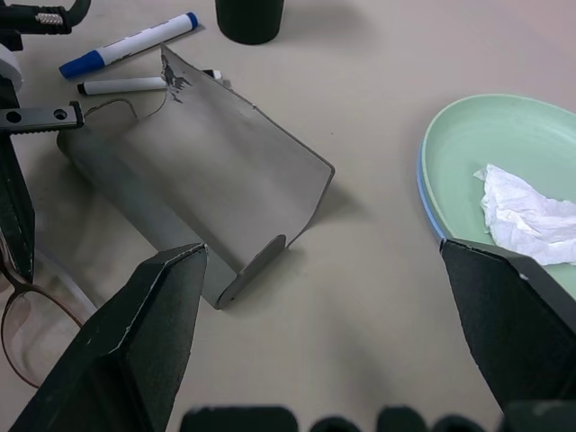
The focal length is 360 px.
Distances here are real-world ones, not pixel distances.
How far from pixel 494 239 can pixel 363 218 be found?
0.288 feet

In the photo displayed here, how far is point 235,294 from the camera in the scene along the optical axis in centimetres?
20.6

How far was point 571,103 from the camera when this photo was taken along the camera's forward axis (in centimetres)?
34.3

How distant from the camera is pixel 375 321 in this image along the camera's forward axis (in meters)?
0.210

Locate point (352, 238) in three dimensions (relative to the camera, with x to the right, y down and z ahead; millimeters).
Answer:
(46, 14, 237)

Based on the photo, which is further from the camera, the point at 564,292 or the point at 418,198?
the point at 418,198

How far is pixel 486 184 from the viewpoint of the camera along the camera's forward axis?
0.251 metres

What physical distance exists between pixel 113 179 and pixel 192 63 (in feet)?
0.486

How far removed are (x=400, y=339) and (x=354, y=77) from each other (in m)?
0.229

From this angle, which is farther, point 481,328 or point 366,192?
point 366,192

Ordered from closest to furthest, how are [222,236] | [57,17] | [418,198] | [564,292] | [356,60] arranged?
[564,292], [57,17], [222,236], [418,198], [356,60]

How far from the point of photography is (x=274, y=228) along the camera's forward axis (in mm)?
233

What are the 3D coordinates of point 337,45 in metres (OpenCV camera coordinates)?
(0.052, -0.166, 0.342)

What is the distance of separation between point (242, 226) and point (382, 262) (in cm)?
9.4

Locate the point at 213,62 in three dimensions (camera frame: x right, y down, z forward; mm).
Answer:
(-62, -137, 313)

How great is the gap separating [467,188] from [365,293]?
114 millimetres

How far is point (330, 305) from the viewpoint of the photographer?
0.212 m

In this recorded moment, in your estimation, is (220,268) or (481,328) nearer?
(481,328)

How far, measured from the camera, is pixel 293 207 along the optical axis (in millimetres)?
243

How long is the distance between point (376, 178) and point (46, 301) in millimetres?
228

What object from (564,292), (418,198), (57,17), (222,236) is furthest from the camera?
(418,198)

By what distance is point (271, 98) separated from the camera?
11.68 inches

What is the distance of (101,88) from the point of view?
0.276 meters
